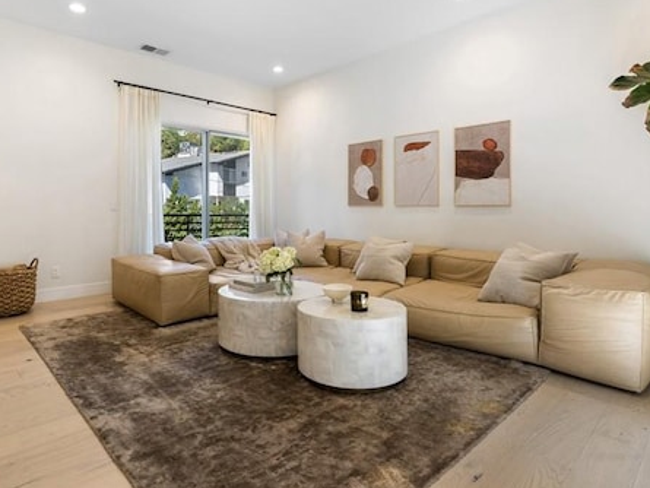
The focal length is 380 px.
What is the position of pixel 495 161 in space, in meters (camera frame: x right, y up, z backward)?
(1.63, 0.82, -3.85)

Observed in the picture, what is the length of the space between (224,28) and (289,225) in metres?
2.88

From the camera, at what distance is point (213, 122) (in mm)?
5266

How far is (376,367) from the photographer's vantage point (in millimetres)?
2220

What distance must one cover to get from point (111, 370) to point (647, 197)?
4.05 metres

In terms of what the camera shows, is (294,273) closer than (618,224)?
No

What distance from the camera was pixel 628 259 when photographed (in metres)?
3.27

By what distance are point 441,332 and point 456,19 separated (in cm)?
307

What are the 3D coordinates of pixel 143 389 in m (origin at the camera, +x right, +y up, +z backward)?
(-1.05, -0.83, -2.15)

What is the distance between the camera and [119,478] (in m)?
1.47

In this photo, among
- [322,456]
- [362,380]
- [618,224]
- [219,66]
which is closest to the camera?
[322,456]

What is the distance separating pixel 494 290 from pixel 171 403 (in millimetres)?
2317

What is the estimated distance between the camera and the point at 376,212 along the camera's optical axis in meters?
4.81

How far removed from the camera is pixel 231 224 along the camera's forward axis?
18.8ft

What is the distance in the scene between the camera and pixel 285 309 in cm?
263

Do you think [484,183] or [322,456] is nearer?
[322,456]

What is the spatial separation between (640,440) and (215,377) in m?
2.11

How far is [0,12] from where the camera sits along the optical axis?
334 cm

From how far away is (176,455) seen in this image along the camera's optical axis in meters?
1.61

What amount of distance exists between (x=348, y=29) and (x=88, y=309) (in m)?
3.96

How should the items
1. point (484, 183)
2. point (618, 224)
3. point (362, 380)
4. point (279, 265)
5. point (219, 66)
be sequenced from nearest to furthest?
point (362, 380) → point (279, 265) → point (618, 224) → point (484, 183) → point (219, 66)

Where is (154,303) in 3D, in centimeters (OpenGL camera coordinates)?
(-149, -51, -322)

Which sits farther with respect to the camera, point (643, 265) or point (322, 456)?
point (643, 265)
